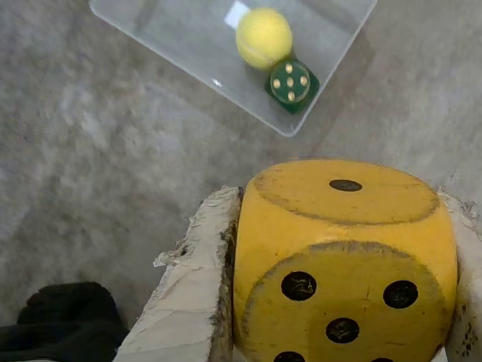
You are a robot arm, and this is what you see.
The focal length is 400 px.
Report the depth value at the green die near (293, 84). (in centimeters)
Approx. 45.9 centimeters
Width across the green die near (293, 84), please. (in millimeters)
Approx. 56 millimeters
